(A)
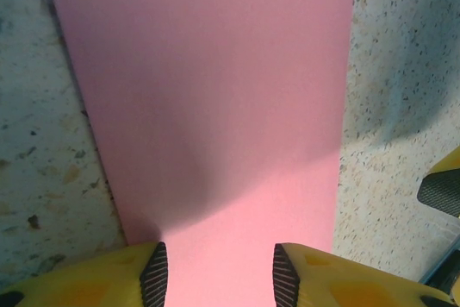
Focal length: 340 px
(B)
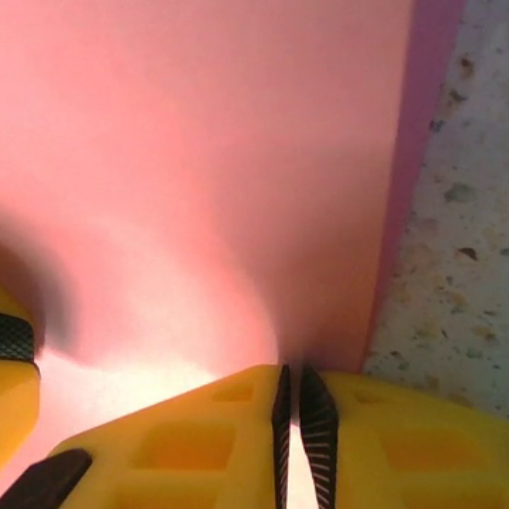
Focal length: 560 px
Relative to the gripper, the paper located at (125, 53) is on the left.
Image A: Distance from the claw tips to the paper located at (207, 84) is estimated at 5 centimeters.
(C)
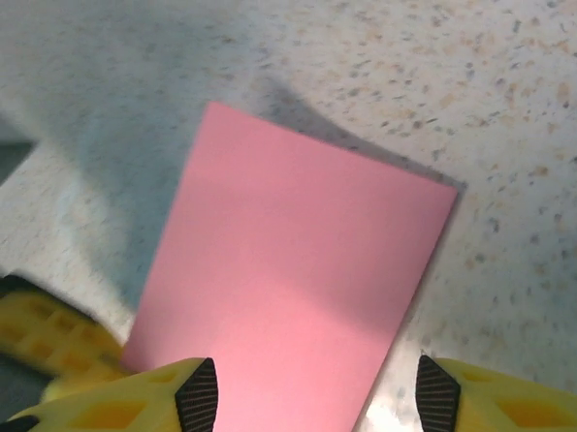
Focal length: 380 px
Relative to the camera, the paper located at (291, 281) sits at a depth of 14 centimeters.
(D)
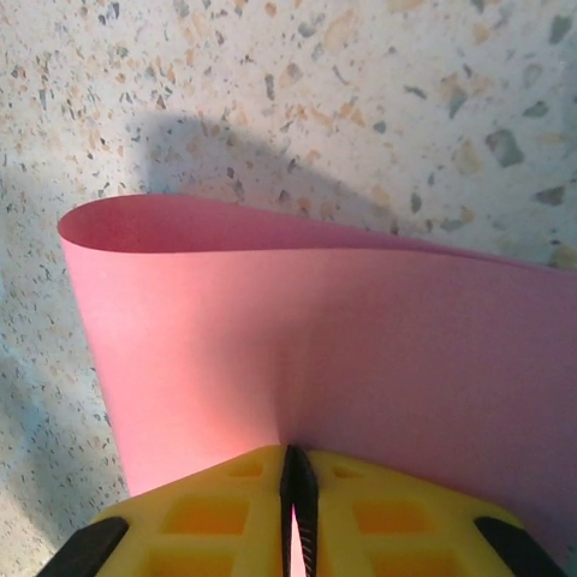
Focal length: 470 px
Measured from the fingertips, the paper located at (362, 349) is 3 centimeters away.
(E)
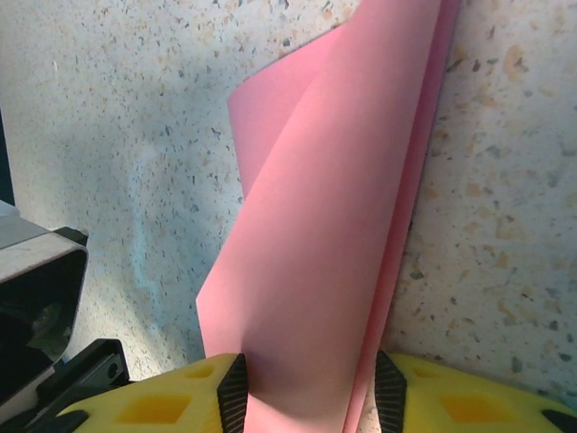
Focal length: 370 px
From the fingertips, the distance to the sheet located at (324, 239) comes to 4 centimeters.
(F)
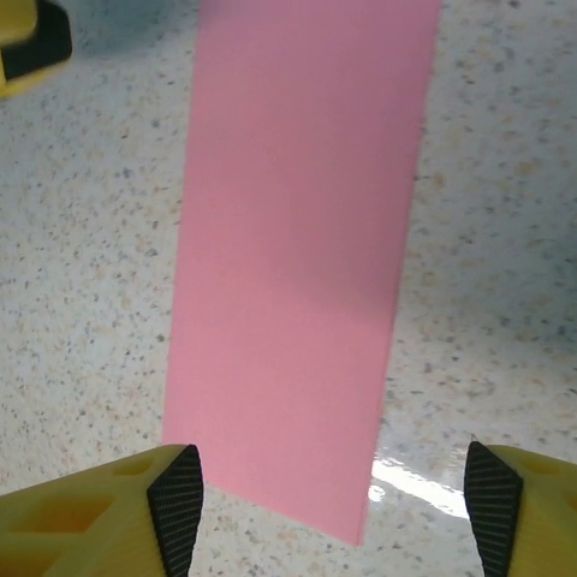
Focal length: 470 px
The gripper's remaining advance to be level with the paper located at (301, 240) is 9 centimeters.
